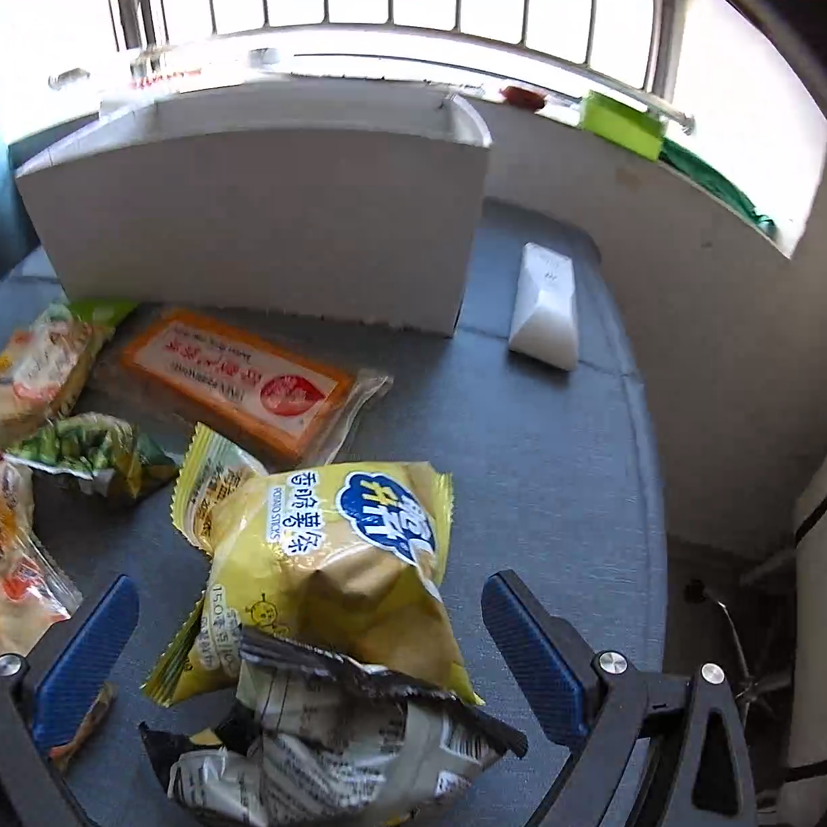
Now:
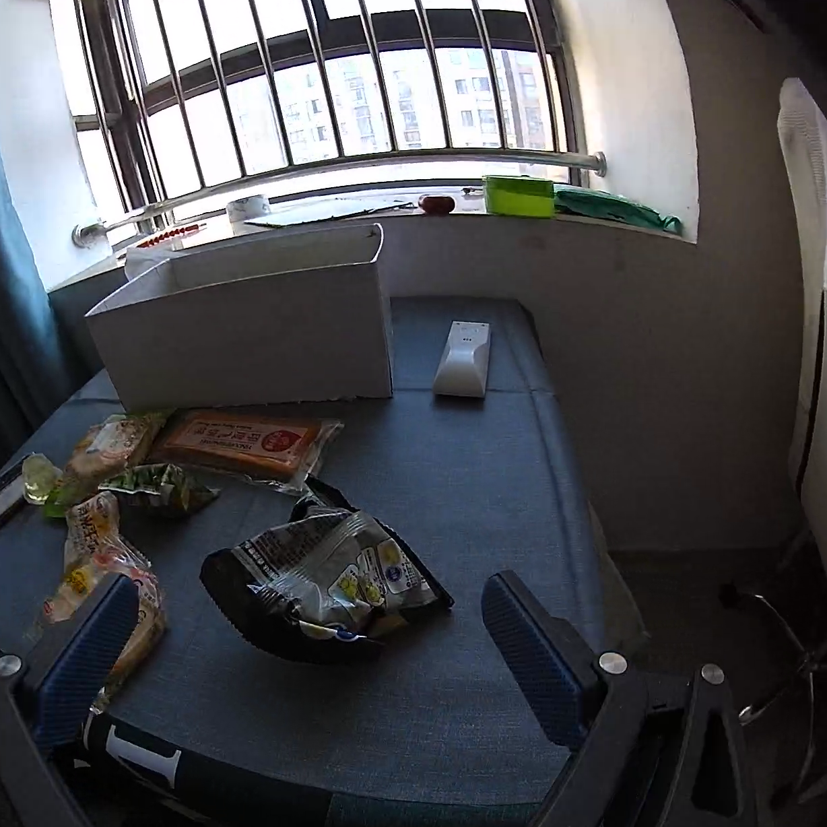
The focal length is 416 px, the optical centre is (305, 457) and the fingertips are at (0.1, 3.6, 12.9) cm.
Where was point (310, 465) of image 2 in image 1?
[333, 446]
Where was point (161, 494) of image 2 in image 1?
[96, 481]
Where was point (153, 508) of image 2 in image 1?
[85, 495]
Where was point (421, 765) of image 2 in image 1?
out of view
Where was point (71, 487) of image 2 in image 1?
out of view
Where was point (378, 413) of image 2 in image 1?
[434, 362]
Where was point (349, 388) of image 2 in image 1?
[399, 315]
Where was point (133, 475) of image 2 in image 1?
[55, 439]
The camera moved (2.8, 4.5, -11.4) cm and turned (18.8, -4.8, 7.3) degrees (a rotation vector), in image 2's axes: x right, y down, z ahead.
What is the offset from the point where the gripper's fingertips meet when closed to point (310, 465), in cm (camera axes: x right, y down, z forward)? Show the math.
Match in image 1: (333, 446)
Lens distortion: small
With the camera's turn undone = (333, 446) rotated by (-18.8, 4.8, -7.3) degrees = (378, 581)
Shift in y = 581 - 465 = 116 px
Pixels from centre = 581 - 457 = 124 px
Depth = (focal length * move down - pixels from centre * move ahead) / shift = (416 * 4.5 - 124 * (-11.4)) / 116 = (1872 - (-1413.6)) / 116 = 3285.6 / 116 = 28.3 cm
Right of the camera = (x - centre x) * depth / focal length = (310 - 305) * 28.3 / 416 = 0.3 cm
Down from the camera = (y - centre y) * depth / focal length = (465 - 457) * 28.3 / 416 = 0.5 cm
From the fingertips = (right, down, depth) - fingertips = (0.3, 0.5, 28.3) - (0.1, 3.6, 12.9) = (0.2, -3.1, 15.4) cm
Would the fingertips close on that exact spot? no
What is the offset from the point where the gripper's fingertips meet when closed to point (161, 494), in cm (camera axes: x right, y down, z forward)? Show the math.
Match in image 1: (96, 481)
Lens distortion: noticeable, but triangulation still works here
With the camera's turn undone = (96, 481) rotated by (-18.8, 4.8, -7.3) degrees = (136, 648)
Shift in y = 648 - 494 = 154 px
Pixels from centre = 648 - 457 = 191 px
Depth = (focal length * move down - pixels from centre * move ahead) / shift = (416 * 4.5 - 191 * (-11.4)) / 154 = (1872 - (-2177.4)) / 154 = 4049.4 / 154 = 26.3 cm
Right of the camera ≈ -9.5 cm
Down from the camera ≈ 2.4 cm
From the fingertips = (right, down, depth) - fingertips = (-9.5, 2.4, 26.3) - (0.1, 3.6, 12.9) = (-9.6, -1.2, 13.4) cm
Would the fingertips close on that exact spot? no
